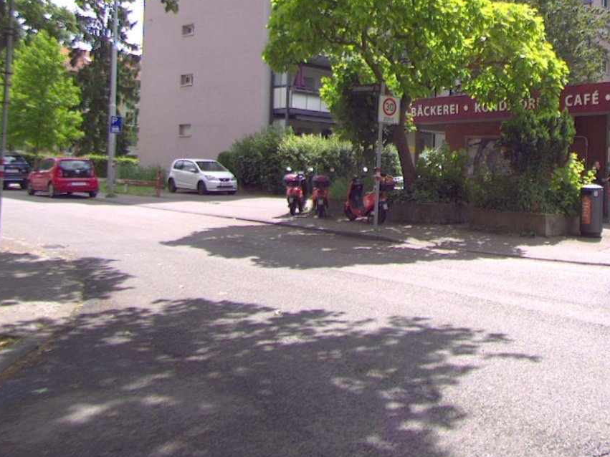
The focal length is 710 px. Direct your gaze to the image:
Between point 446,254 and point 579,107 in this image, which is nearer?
point 446,254

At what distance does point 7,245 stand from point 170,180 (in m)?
20.4

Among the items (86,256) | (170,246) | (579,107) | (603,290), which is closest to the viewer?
(603,290)

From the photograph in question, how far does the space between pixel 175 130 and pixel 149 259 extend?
31083 millimetres

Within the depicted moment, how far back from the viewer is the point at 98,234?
14616mm

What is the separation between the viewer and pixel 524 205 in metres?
14.9

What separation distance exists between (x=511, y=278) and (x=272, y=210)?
1147cm

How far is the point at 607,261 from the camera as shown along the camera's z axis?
11.5 m

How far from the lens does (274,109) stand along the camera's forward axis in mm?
35806

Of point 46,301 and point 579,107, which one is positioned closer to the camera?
point 46,301

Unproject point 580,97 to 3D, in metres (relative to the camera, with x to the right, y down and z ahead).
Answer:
(7.41, -3.37, 18.28)

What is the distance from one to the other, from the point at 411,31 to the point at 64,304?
29.6 ft

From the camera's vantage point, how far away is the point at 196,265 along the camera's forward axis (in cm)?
1076

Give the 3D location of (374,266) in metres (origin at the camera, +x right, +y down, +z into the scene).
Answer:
(1.05, 0.54, 10.61)

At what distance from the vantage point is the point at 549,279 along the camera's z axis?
944 cm

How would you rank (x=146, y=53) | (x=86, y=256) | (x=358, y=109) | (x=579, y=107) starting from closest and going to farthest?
(x=86, y=256) → (x=579, y=107) → (x=358, y=109) → (x=146, y=53)

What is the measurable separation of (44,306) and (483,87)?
46.9 feet

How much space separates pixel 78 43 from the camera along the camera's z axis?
77.8 m

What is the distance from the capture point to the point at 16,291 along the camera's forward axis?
28.5ft

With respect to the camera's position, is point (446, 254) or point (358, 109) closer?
point (446, 254)

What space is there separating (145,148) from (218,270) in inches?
1387

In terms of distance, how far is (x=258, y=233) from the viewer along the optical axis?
14904 millimetres

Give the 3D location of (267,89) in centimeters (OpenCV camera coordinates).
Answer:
(-187, -675, 3584)
